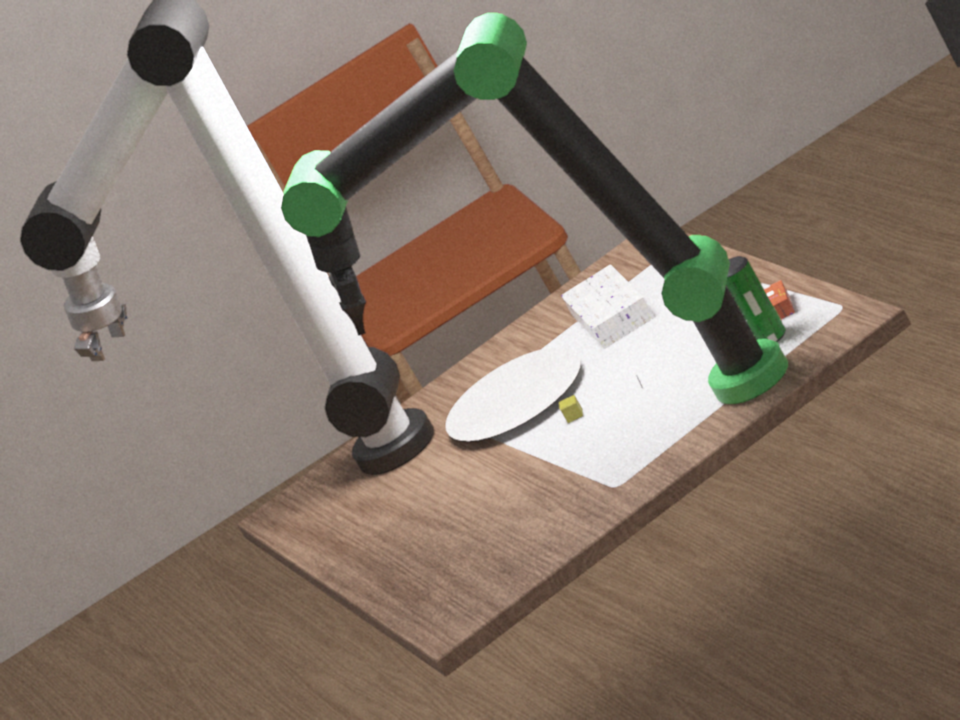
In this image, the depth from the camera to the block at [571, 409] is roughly 17.4ft.
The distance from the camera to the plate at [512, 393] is 18.0ft.
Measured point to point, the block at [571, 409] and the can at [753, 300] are 1.1ft apart.
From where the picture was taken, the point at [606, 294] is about 18.2ft away.
